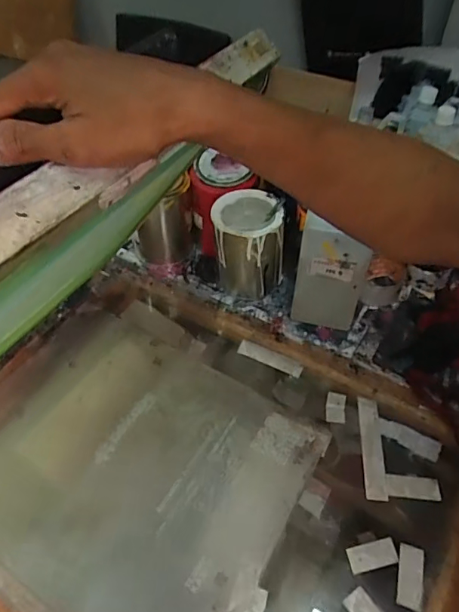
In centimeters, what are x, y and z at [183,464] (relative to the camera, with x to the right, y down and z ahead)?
(-5.7, 19.8, 60.8)

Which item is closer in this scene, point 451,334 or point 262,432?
point 262,432

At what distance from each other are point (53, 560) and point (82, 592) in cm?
5.0

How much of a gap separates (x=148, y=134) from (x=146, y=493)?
45.2 centimetres

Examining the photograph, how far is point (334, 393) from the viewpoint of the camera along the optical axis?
67.7 cm

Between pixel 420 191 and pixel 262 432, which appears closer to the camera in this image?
pixel 420 191

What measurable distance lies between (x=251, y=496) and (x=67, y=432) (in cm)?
25.4

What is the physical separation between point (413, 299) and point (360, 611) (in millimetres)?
463

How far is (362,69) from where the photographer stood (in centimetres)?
87.0

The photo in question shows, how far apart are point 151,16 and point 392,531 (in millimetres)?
1165

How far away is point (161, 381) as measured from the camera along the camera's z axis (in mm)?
679

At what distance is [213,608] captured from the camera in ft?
1.655

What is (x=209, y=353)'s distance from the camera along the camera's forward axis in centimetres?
70.5

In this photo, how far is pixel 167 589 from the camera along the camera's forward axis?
0.515 metres

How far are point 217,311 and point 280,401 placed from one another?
18.9cm

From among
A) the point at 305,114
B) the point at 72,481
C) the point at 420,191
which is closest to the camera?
the point at 305,114

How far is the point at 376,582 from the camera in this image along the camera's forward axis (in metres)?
0.523

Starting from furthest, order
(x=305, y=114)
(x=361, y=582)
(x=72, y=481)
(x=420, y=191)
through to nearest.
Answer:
(x=72, y=481) > (x=361, y=582) > (x=420, y=191) > (x=305, y=114)

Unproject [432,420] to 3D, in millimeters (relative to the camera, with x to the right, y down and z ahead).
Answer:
(270, 153, 648)

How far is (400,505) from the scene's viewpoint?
1.905 ft

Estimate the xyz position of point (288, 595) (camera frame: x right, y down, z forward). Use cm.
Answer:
(6.2, 30.5, 51.3)

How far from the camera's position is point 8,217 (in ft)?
0.831
